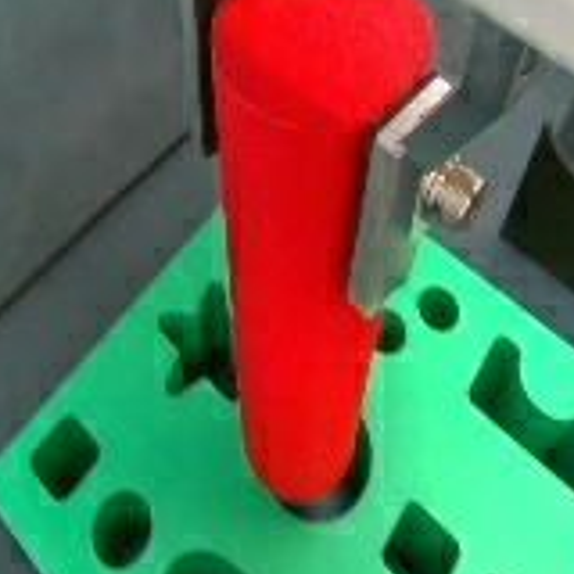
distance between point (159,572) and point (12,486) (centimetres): 7.6
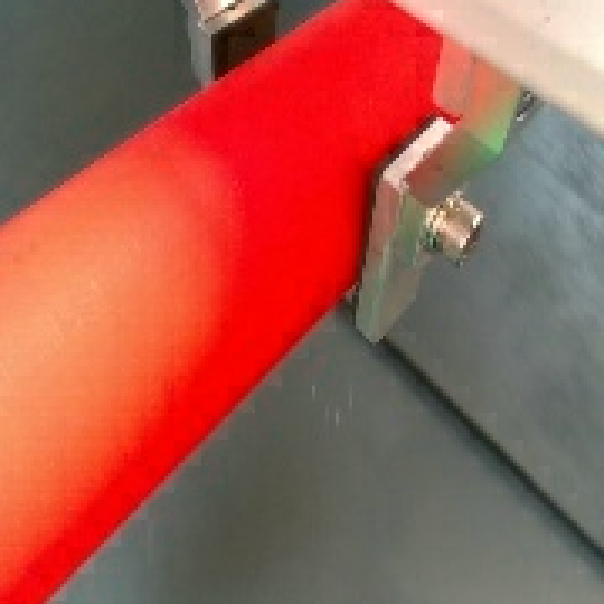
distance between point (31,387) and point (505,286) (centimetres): 29.9
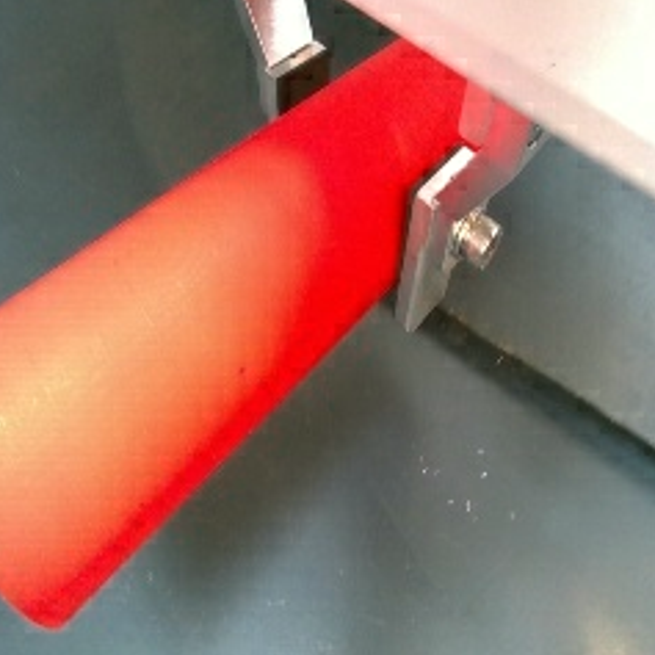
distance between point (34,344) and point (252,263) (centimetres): 4.8
